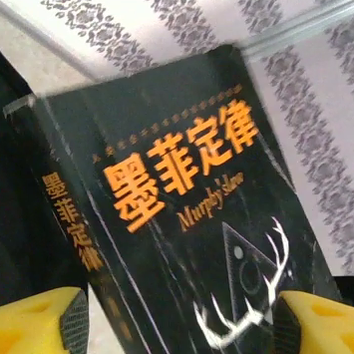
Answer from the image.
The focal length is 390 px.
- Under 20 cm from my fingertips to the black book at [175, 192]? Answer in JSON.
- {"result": true}
